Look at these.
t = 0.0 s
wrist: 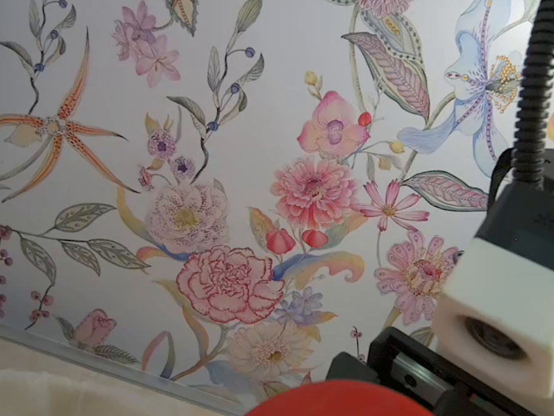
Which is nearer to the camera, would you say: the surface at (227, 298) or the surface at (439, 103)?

surface at (439, 103)

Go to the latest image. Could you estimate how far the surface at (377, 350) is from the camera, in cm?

17.6

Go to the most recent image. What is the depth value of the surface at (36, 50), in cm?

58.3

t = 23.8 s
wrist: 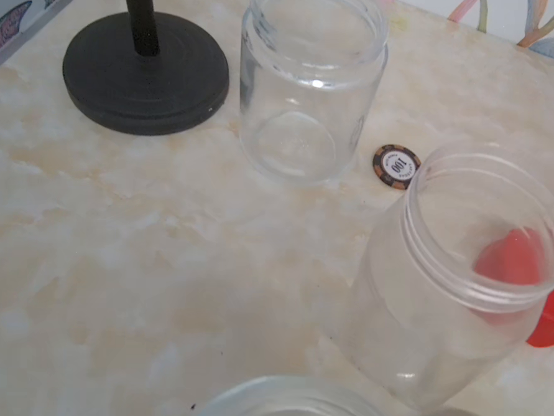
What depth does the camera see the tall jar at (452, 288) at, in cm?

12.9

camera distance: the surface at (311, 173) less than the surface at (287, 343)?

No

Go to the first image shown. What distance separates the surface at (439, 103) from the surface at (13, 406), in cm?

53.4

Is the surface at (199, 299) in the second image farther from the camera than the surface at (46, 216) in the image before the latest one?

No

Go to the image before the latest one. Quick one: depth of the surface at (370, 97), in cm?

56.1

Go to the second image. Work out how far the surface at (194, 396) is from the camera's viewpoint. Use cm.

21.7

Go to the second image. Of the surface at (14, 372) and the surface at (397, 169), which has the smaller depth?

surface at (14, 372)

